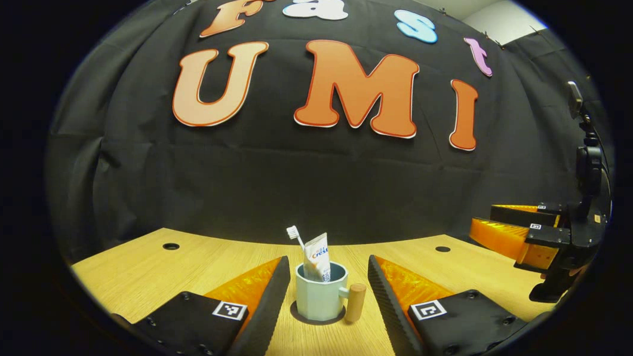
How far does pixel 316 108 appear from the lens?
1.611 ft

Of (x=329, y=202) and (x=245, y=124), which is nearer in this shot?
(x=245, y=124)

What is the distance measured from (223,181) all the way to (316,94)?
38.2cm

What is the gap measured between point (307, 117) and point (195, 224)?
53.0cm

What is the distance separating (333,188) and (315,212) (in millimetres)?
102

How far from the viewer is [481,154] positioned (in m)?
0.582

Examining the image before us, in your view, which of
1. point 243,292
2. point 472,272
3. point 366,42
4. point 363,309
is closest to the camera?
point 243,292

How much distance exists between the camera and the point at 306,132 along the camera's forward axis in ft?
1.666

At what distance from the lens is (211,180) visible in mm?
506

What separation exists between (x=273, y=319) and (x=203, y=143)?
535 mm

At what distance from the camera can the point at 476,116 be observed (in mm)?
550

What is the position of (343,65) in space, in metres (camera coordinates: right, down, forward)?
(0.073, -0.373, 0.464)

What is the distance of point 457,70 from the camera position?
1.612ft

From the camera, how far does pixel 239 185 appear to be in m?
0.523

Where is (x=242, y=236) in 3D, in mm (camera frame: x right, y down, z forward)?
(-246, 218, 571)

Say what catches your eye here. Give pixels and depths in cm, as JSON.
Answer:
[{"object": "dark round coaster", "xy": [340, 315], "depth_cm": 26.2}, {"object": "toothbrush", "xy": [295, 234], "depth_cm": 29.7}, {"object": "toothpaste tube", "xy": [317, 258], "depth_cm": 22.4}]

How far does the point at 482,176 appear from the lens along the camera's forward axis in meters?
0.601

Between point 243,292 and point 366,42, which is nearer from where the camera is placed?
point 243,292
